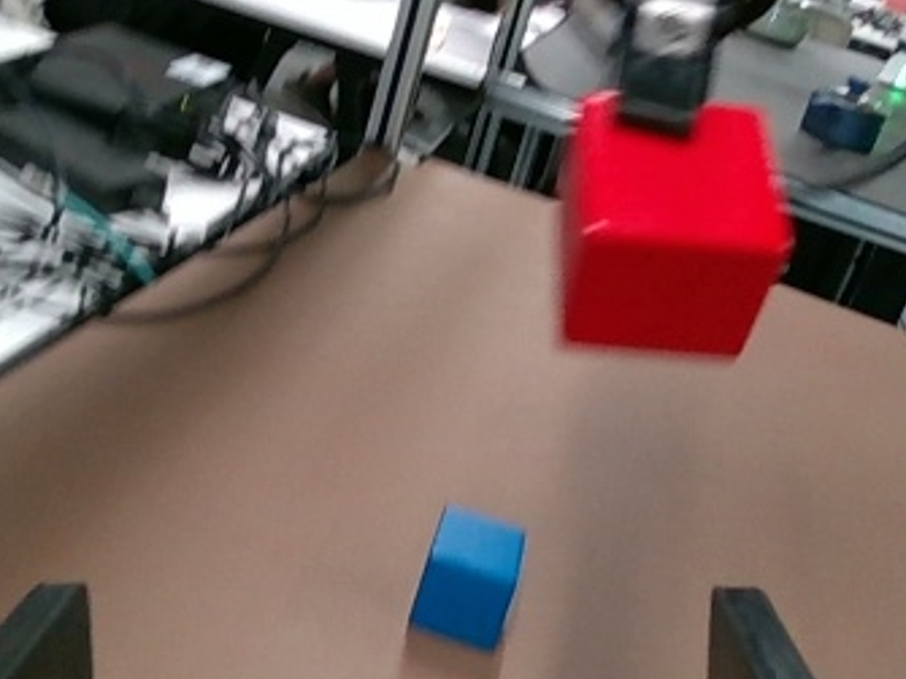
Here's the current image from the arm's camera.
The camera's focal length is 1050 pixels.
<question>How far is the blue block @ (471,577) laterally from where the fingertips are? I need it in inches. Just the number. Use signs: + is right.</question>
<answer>0.4</answer>
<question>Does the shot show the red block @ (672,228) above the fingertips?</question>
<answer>yes</answer>
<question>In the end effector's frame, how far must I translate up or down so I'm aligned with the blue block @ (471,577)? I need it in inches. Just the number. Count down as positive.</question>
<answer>6.7</answer>
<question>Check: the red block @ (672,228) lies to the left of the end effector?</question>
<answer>no</answer>
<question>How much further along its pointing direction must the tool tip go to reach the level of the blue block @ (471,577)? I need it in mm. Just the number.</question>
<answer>386</answer>
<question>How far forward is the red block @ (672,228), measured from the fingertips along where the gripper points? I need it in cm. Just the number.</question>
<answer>19.0</answer>
